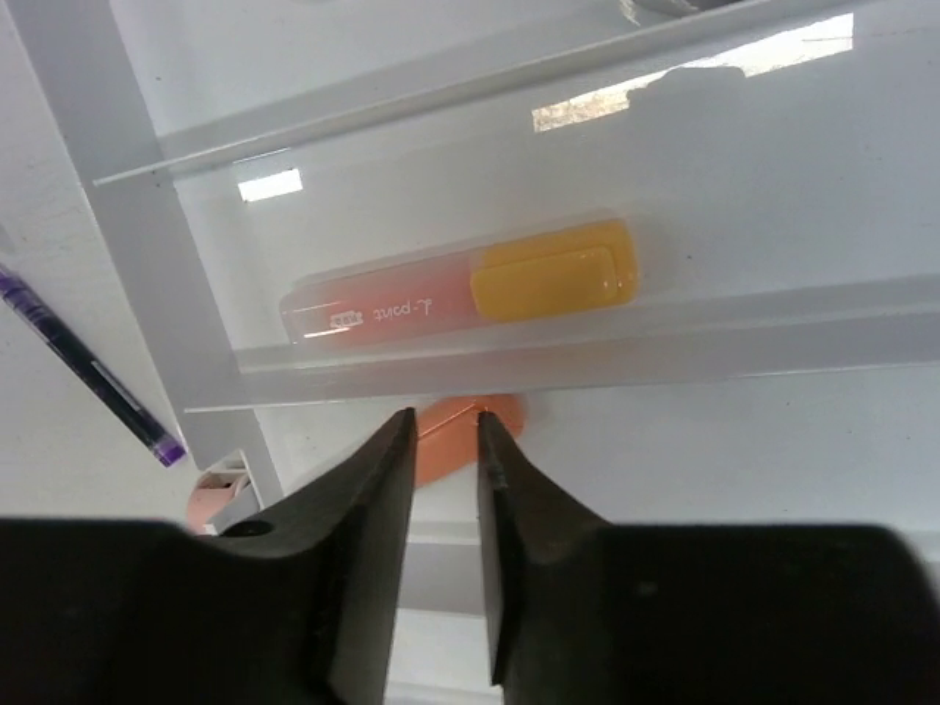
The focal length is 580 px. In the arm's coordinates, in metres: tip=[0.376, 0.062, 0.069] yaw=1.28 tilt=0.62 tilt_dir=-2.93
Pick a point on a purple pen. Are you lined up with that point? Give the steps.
Purple pen: at (18, 294)
Where the gripper would land if lowered straight down: (500, 362)
Offset right in the image ≈ -0.224 m
Offset up in the image ≈ 0.005 m
Image right, in the arm's axes = (cos(yaw), sin(yaw)) = (cos(1.28), sin(1.28)) = (0.287, 0.958)
Image up, in the arm's axes = (-sin(yaw), cos(yaw)) = (-0.958, 0.287)
Move = offset right × image right + offset up × image up = -0.224 × (0.287, 0.958) + 0.005 × (-0.958, 0.287) = (-0.069, -0.213) m
Goal = tip + move = (0.376, 0.062) + (-0.069, -0.213) = (0.307, -0.151) m
Length of the move = √((-0.069)² + (-0.213)²) = 0.224 m
Lined up (within 0.02 m)? 0.224 ≥ 0.02, so no
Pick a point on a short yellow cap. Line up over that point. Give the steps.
Short yellow cap: at (573, 270)
Where the gripper would land if lowered straight down: (500, 362)
Offset right in the image ≈ 0.025 m
Offset up in the image ≈ 0.037 m
Image right, in the arm's axes = (cos(yaw), sin(yaw)) = (cos(1.28), sin(1.28)) = (0.287, 0.958)
Image up, in the arm's axes = (-sin(yaw), cos(yaw)) = (-0.958, 0.287)
Move = offset right × image right + offset up × image up = 0.025 × (0.287, 0.958) + 0.037 × (-0.958, 0.287) = (-0.028, 0.035) m
Goal = tip + move = (0.376, 0.062) + (-0.028, 0.035) = (0.348, 0.097) m
Length of the move = √((-0.028)² + 0.035²) = 0.045 m
Lined up before moving (within 0.02 m)? 0.045 ≥ 0.02, so no
